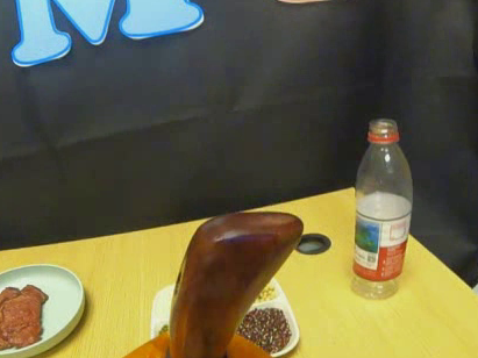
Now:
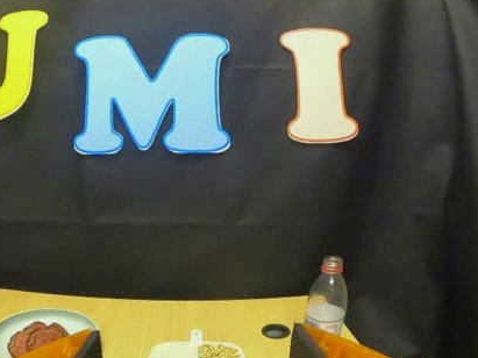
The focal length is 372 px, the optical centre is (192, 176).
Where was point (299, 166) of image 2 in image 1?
[294, 32]
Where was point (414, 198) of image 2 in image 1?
[439, 62]
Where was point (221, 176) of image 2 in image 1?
[200, 57]
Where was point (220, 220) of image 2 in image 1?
[211, 115]
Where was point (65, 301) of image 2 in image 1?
[41, 254]
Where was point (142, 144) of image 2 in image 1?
[95, 38]
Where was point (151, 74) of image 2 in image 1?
out of view
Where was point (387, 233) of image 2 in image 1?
[416, 107]
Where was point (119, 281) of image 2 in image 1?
[104, 215]
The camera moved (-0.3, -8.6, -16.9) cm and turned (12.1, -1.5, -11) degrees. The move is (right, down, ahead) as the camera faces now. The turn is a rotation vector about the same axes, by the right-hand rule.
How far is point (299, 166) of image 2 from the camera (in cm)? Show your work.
Same point in image 1: (294, 32)
Lens distortion: too large to triangulate
Estimated depth ~ 81.5 cm
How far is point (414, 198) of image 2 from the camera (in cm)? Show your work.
Same point in image 1: (439, 62)
Lens distortion: too large to triangulate
Estimated depth ~ 73.6 cm
